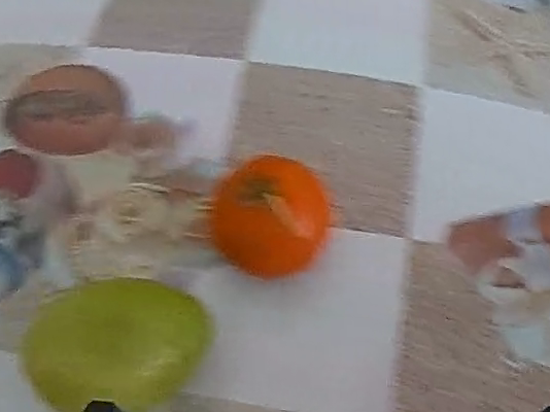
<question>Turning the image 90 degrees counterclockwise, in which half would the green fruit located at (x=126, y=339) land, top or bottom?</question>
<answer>Bottom.</answer>
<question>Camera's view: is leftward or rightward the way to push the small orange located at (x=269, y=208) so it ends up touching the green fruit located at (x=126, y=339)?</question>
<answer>Leftward.</answer>
